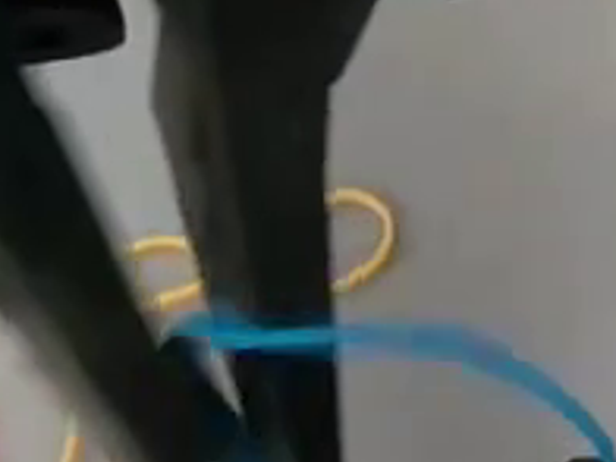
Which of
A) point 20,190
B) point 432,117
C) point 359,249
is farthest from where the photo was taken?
point 432,117

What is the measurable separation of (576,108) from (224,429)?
0.188 m

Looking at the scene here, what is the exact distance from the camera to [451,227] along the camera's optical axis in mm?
273

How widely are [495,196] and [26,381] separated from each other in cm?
12.9

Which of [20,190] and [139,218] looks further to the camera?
[139,218]

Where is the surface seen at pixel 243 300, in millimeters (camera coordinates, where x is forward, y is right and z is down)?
(129, -7, 9)

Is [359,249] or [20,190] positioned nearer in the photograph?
[20,190]

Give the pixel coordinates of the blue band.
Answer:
[504,359]

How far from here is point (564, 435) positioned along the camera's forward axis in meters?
0.231

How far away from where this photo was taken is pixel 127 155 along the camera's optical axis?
1.011 ft

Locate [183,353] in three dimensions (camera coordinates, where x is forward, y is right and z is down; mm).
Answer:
(133, -15, 16)

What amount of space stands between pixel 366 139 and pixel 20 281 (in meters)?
0.186

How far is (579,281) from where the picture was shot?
0.840 feet

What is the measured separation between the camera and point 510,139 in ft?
0.942

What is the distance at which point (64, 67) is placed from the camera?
0.334 meters

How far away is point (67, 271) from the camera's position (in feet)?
0.396

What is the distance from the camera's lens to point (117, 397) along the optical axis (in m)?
0.127

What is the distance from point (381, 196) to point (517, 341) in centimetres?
5.9
